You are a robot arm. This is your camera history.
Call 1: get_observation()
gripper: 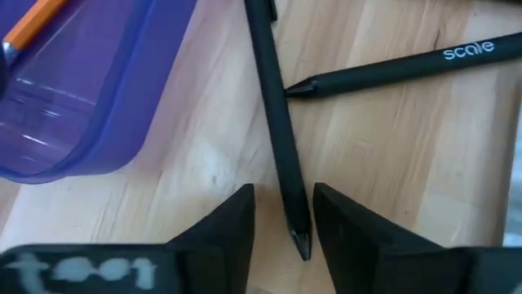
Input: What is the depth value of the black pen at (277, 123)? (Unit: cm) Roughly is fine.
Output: 11cm
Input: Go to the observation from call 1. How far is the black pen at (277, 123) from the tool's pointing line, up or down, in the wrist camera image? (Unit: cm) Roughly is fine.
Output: up 3cm
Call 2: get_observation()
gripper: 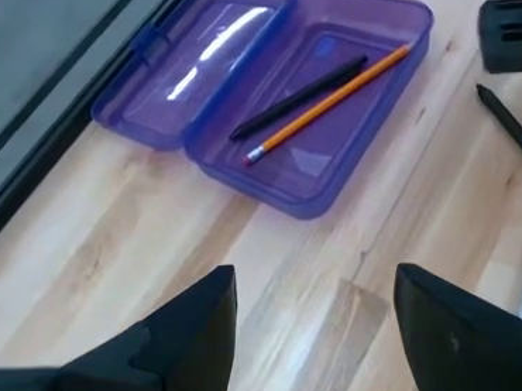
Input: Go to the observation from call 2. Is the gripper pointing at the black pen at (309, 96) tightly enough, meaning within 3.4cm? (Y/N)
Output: Y
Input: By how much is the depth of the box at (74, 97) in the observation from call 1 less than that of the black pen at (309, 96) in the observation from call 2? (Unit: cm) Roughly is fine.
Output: 29cm
